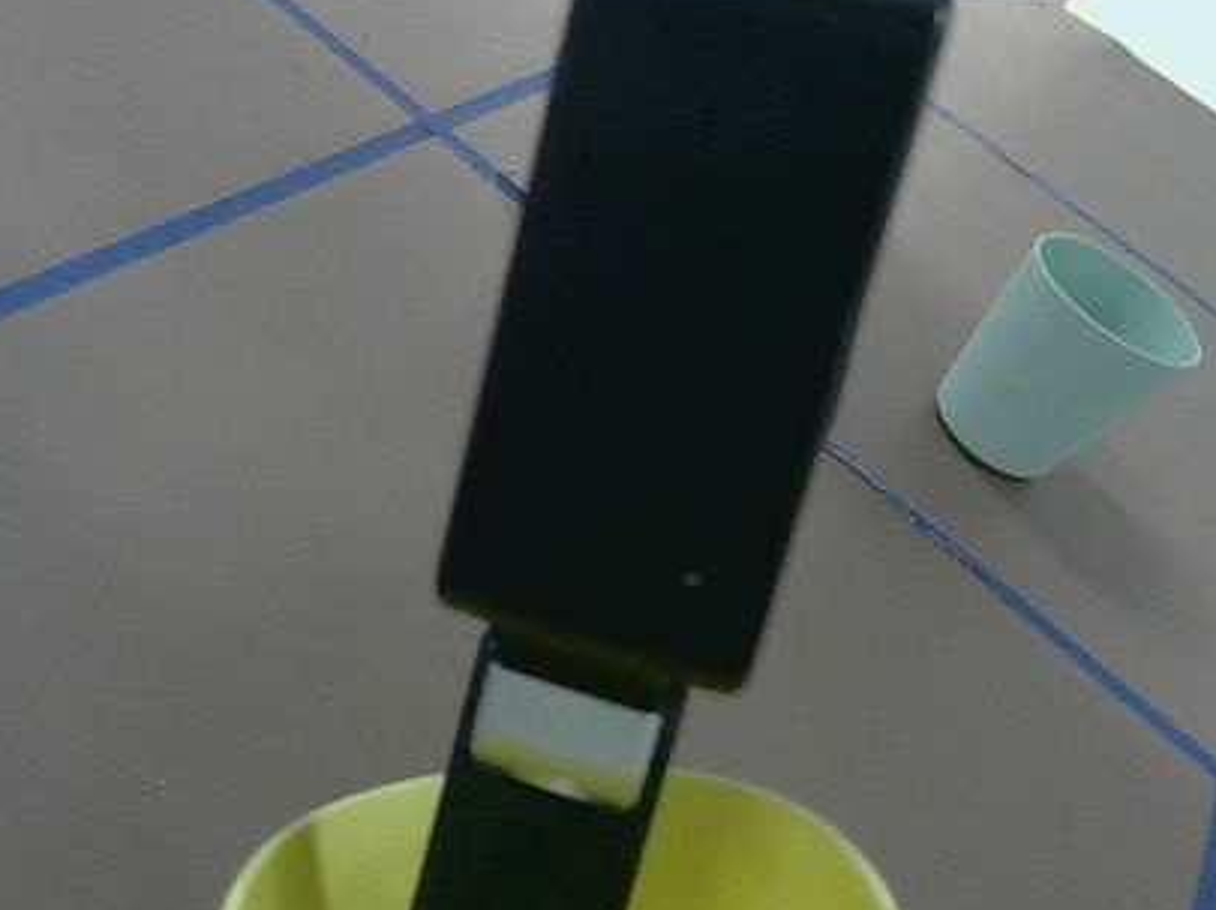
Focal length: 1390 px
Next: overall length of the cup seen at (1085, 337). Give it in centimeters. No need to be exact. 11 cm
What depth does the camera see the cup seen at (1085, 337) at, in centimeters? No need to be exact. 54 cm
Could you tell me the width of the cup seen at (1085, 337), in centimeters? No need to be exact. 7 cm
